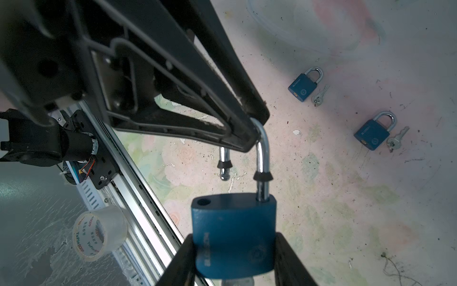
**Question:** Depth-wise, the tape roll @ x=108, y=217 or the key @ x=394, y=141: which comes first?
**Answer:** the key

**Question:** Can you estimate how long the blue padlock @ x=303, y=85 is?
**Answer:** 7.0cm

